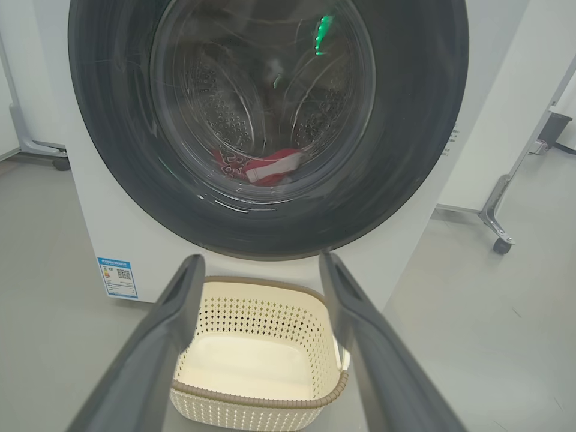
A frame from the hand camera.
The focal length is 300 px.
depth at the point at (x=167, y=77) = 12.2in
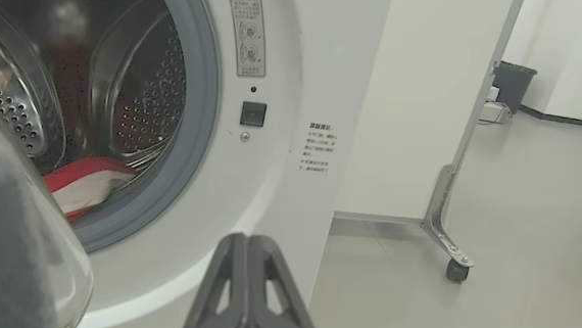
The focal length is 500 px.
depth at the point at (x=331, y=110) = 14.2in
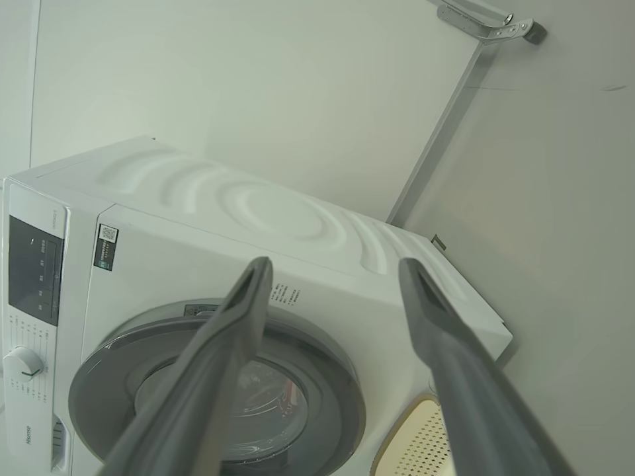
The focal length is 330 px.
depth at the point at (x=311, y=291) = 16.6in
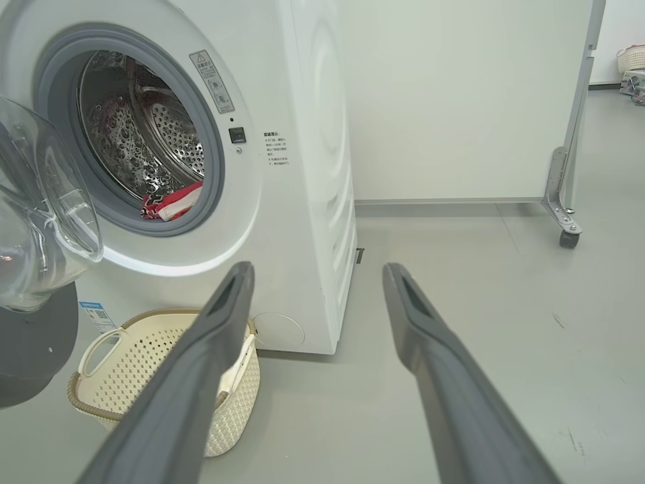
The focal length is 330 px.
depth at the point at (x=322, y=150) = 19.3in
